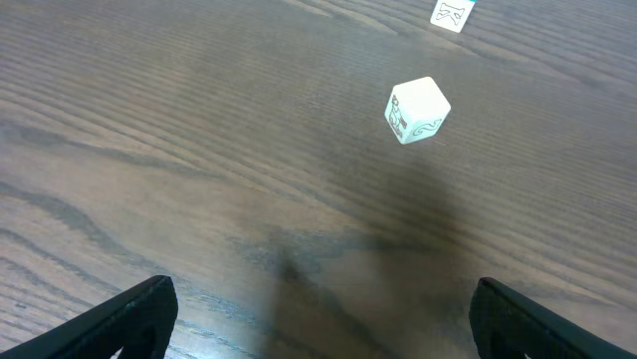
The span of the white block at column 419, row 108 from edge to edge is forty millimetres.
